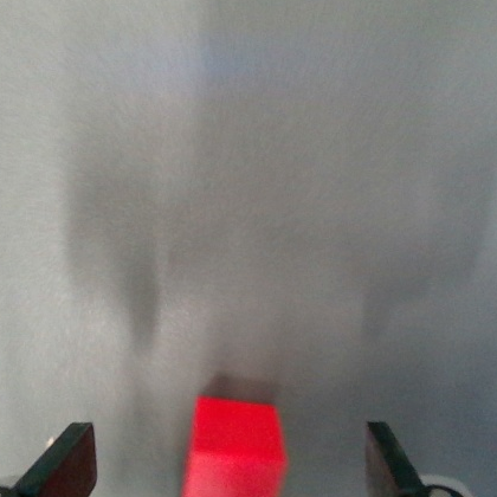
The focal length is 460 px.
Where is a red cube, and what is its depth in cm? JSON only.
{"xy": [238, 456], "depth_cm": 15.8}
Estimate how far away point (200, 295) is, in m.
0.180
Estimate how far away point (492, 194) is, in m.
0.177
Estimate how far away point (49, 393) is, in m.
0.187
